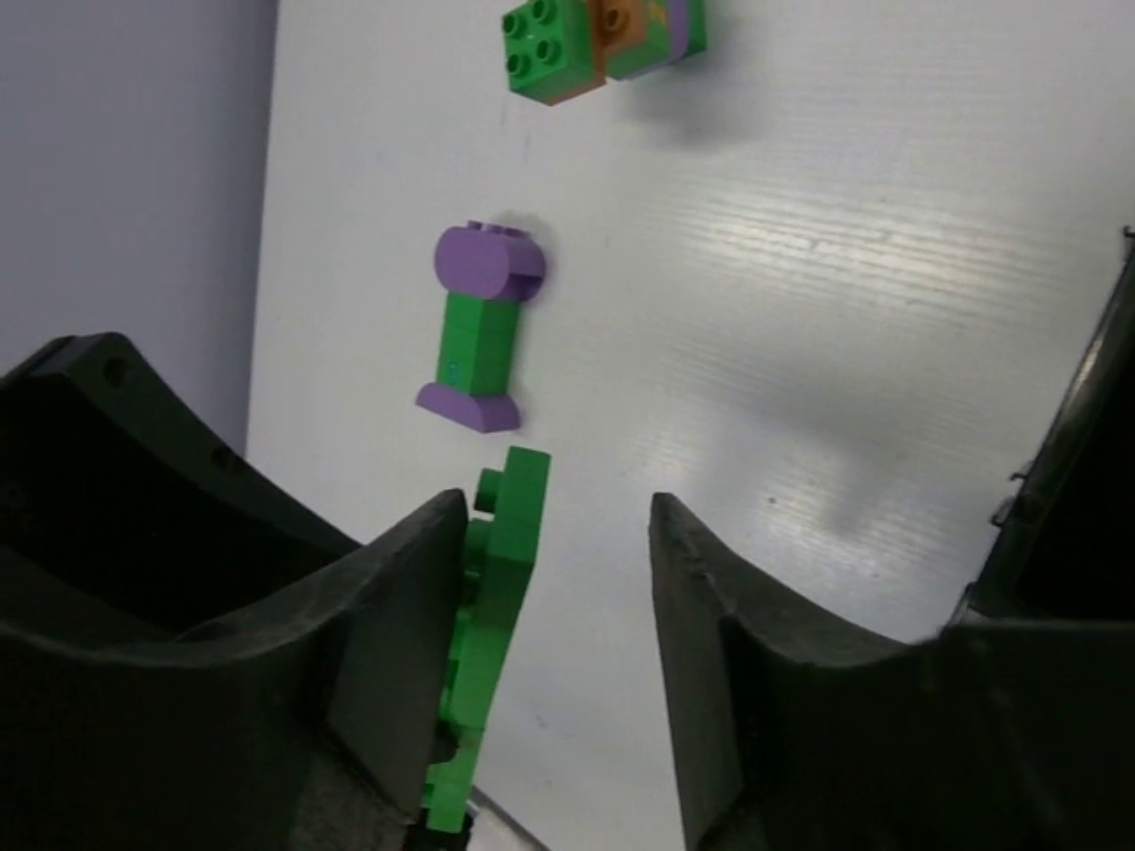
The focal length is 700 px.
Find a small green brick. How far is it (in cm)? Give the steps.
Pixel: (550, 52)
Edge pixels: (506, 54), (596, 46)
Span in the image = sqrt((596 - 506)**2 + (54 - 46)**2) = 90 px
True span ~ 3.7 cm
Distance from the camera = focal length * true span / span in the image = 700 * 3.7 / 90 = 28.8 cm
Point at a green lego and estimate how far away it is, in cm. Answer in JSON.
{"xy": [502, 545], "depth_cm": 13.1}
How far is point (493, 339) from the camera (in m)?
0.414
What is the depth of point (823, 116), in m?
0.302
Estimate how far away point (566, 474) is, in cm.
41.1
